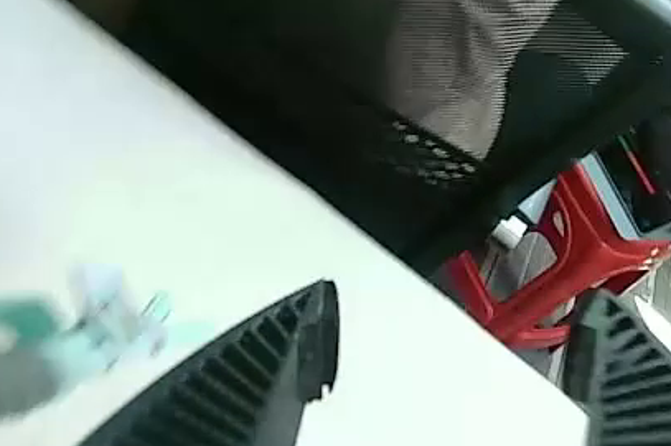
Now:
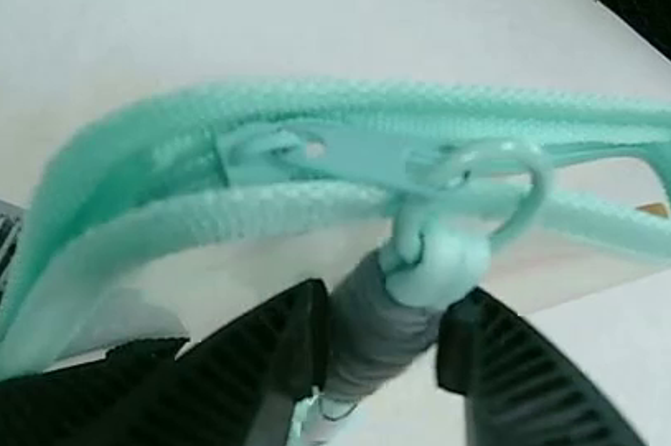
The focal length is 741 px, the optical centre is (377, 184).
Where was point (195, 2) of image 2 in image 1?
out of view
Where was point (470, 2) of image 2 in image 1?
[26, 45]
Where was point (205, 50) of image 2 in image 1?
out of view
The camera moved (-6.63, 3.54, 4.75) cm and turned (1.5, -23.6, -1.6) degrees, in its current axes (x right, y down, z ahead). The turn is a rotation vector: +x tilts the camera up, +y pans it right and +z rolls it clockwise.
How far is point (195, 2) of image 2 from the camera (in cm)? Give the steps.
In image 1: out of view, so can't triangulate
Estimated depth ≈ 39.2 cm
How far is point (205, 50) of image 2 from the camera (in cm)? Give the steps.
In image 1: out of view, so can't triangulate
Estimated depth ≈ 37.8 cm
